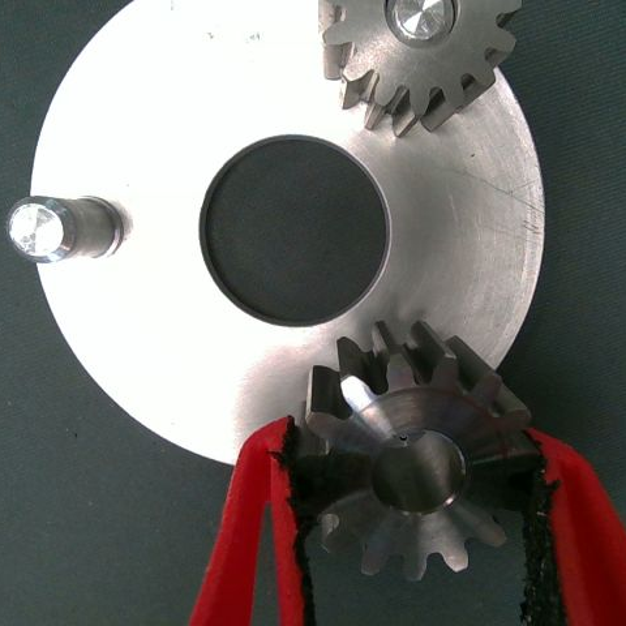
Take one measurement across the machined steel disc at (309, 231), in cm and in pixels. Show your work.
Physical span ≈ 10.9 cm
Edges: (125, 231), (541, 231)
Span in the image = 541 - 125 = 416 px
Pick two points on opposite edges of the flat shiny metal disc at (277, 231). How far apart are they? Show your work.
Physical span ≈ 10.8 cm
Edges: (128, 231), (541, 231)
Span in the image = 541 - 128 = 413 px
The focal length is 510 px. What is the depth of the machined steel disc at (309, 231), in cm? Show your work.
Distance = focal length × physical span / span in the image = 510 × 10.9 / 416 = 13.4 cm
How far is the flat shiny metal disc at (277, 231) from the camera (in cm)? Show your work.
Distance = focal length × physical span / span in the image = 510 × 10.8 / 413 = 13.3 cm
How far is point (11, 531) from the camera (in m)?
0.15
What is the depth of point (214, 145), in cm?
12.7
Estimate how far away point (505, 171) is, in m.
0.13
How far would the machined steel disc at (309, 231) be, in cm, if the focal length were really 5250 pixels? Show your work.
Distance = focal length × physical span / span in the image = 5250 × 10.9 / 416 = 137.6 cm
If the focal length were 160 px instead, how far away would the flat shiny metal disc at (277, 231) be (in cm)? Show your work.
Distance = focal length × physical span / span in the image = 160 × 10.8 / 413 = 4.2 cm
